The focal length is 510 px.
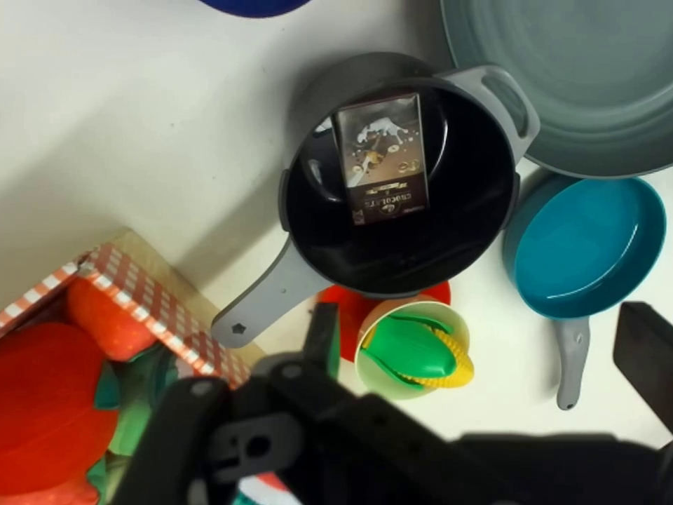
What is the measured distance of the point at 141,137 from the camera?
29.9 cm

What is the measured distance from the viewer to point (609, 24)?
30.7 centimetres

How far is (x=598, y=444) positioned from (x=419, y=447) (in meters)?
0.035

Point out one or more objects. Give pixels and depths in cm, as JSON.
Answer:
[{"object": "large grey pan", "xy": [627, 77], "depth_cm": 32.1}, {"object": "cup", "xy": [378, 375], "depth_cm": 34.9}, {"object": "small teal pan", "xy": [587, 245], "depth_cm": 37.7}, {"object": "checked basket", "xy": [151, 301], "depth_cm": 25.0}]

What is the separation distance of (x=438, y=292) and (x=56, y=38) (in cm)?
27.0

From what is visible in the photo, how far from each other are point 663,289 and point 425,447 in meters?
0.419

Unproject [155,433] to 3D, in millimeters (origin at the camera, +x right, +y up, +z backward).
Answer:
(-33, -34, -98)

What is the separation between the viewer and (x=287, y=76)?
0.297 meters

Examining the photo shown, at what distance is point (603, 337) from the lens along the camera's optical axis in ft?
1.405

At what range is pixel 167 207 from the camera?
1.049 ft

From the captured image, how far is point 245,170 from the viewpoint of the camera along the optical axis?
317mm

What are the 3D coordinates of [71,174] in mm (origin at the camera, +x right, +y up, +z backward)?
(-148, 44, -302)

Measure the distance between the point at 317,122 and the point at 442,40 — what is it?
0.126 metres

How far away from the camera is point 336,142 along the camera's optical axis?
0.967 feet

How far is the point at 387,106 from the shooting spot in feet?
0.919

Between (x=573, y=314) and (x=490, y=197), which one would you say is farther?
(x=573, y=314)

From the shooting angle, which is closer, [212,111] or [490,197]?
[490,197]

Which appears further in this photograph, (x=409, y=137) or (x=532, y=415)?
(x=532, y=415)
